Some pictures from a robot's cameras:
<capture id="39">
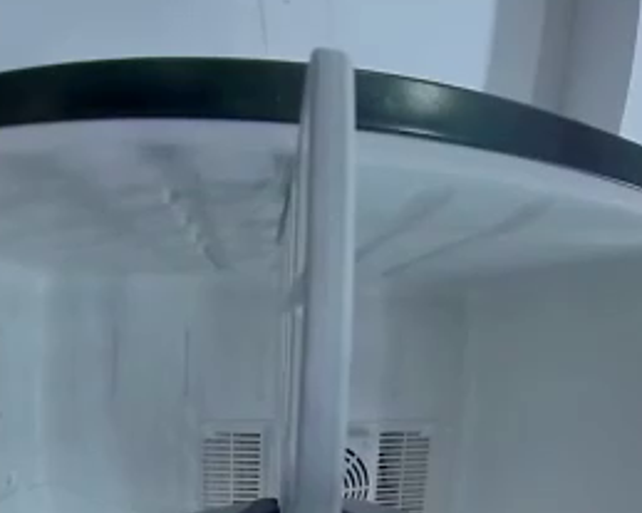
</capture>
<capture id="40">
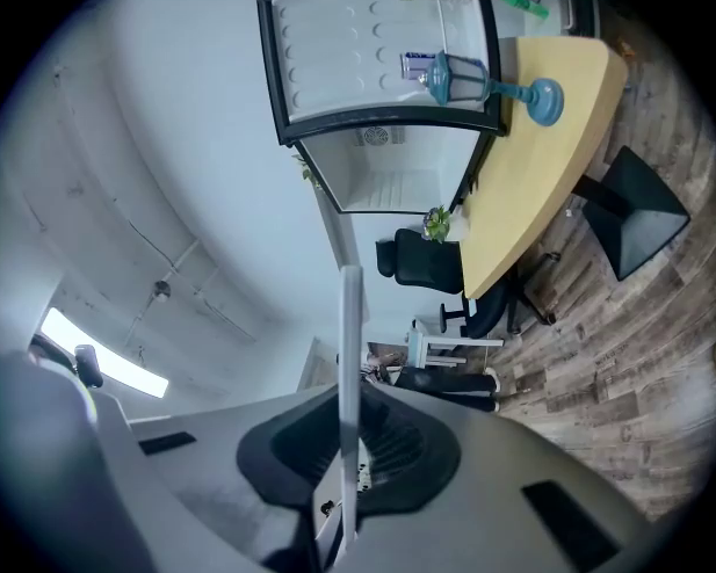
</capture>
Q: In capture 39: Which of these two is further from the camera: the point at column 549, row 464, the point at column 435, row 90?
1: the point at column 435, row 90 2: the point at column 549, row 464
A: 2
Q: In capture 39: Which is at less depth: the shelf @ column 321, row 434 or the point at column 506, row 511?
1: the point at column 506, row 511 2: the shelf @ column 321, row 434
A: 2
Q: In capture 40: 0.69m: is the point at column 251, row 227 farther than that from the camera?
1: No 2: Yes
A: 2
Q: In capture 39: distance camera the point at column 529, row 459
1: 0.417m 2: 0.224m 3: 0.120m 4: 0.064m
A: 2
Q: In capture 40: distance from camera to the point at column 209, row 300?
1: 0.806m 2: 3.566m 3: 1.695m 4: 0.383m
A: 3
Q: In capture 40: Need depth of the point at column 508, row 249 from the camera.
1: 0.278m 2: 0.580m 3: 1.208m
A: 1
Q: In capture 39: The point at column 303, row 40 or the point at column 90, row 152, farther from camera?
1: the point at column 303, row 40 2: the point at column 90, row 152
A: 1
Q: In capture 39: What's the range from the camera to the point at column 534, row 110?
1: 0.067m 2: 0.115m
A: 2
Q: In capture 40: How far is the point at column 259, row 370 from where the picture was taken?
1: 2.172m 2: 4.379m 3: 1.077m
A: 1
